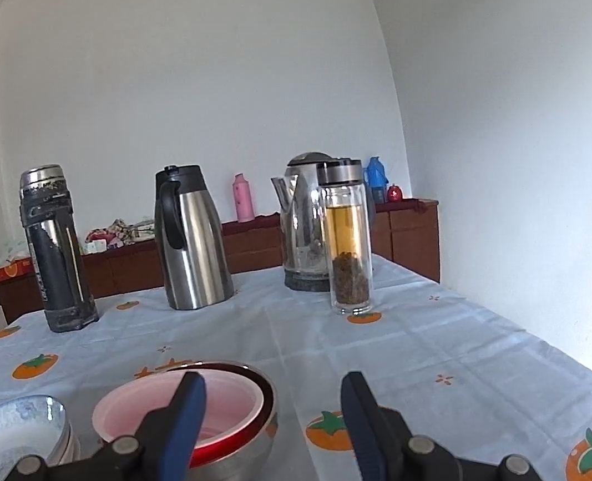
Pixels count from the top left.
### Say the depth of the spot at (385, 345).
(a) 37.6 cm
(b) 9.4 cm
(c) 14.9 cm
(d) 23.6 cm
a

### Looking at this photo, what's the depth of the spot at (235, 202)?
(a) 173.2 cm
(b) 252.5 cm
b

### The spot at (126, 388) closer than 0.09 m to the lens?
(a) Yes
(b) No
b

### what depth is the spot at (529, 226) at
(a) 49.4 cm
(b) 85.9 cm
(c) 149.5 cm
c

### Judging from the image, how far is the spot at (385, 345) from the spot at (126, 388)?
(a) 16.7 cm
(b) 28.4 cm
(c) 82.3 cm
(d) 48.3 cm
b

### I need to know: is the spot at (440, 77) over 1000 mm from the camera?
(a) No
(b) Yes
b

